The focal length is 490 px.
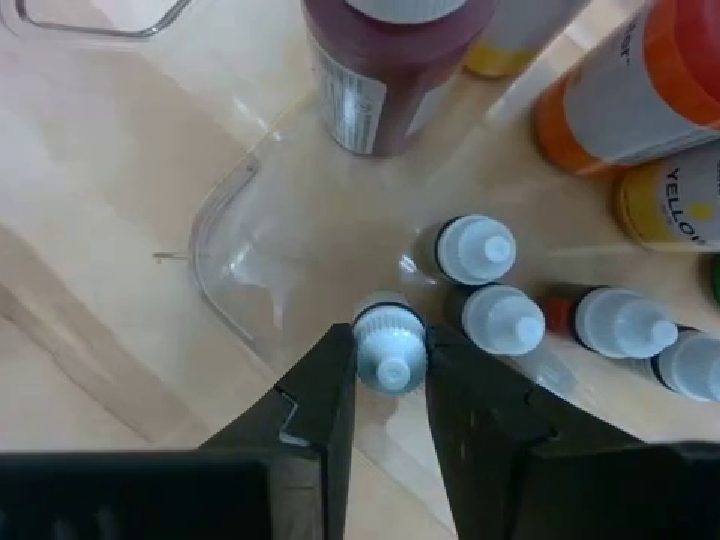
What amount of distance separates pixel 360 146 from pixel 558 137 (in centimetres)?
6.1

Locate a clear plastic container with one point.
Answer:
(222,246)

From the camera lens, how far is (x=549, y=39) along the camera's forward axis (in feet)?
0.445

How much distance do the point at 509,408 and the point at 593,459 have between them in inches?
0.83

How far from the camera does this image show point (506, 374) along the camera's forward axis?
8.1cm

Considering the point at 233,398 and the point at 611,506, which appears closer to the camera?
the point at 611,506

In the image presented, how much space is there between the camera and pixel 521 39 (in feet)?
0.431

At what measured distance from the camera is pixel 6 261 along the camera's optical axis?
15.7cm

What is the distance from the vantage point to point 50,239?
158 millimetres

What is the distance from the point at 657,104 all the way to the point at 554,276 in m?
0.070

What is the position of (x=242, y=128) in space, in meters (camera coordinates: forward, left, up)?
(0.159, 0.039, 0.047)

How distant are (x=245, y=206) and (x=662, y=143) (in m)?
0.118

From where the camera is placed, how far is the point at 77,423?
0.521ft

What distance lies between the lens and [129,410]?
0.159 m

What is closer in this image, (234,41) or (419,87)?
(419,87)

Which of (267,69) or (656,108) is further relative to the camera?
(267,69)

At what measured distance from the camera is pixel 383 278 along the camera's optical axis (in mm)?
161

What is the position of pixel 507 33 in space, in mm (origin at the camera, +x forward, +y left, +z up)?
(129, -39, 63)
